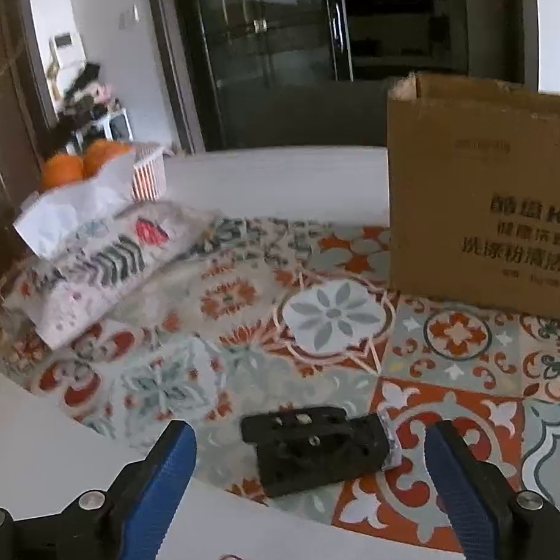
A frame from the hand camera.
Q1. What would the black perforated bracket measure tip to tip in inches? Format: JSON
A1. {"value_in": 2.5}

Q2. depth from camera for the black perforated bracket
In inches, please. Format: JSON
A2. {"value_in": 6.5}

